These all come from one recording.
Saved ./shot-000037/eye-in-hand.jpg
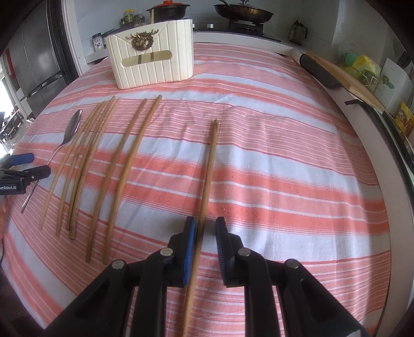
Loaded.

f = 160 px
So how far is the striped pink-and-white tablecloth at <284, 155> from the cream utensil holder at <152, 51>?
26.7 centimeters
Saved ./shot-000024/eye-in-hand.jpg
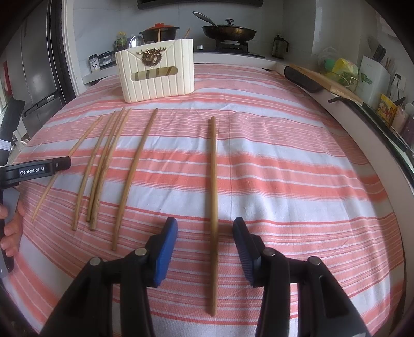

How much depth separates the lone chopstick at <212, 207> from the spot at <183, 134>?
7.0 centimeters
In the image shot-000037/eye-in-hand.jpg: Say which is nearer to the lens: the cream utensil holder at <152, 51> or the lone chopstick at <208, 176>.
The lone chopstick
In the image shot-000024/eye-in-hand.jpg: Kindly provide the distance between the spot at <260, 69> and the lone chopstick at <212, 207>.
69.6 centimeters
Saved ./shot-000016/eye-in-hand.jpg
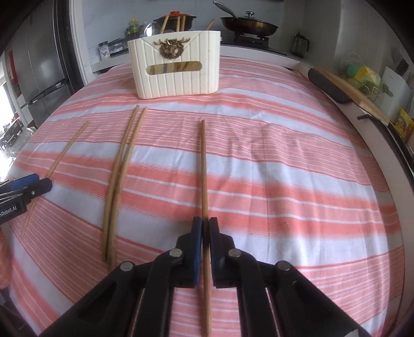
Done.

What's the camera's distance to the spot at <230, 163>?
16.7 centimeters
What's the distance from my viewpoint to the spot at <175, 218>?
13.0 centimeters
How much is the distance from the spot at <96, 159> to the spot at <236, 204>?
17.7 centimeters
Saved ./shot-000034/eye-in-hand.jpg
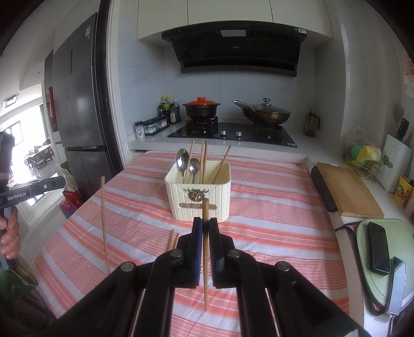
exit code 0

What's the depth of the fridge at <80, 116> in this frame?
86.5 centimeters
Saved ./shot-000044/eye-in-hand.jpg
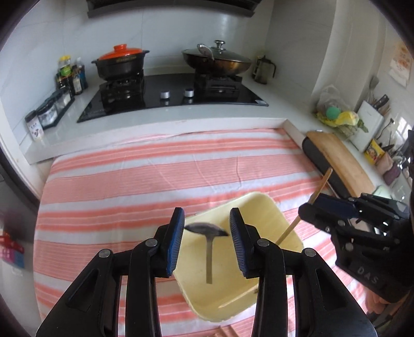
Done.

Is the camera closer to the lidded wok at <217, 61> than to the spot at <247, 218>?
Nope
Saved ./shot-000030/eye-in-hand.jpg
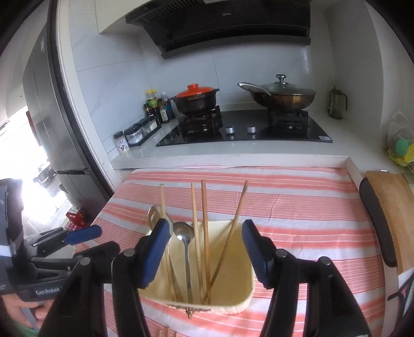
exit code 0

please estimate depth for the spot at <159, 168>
63.6 centimeters
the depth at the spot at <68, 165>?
81.1 centimeters
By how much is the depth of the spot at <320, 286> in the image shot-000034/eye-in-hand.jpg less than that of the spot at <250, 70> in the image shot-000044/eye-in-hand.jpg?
68.2 centimeters
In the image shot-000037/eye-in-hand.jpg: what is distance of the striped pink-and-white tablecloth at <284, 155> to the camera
16.3 centimeters
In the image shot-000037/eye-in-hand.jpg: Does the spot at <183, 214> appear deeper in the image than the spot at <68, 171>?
Nope
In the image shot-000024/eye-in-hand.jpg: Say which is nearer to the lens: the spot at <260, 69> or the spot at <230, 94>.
The spot at <230, 94>
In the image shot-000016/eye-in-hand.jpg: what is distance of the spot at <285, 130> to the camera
20.5 centimeters
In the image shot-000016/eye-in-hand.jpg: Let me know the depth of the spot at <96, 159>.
17.1 centimeters
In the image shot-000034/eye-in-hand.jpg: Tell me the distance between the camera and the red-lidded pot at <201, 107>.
92.8 centimeters
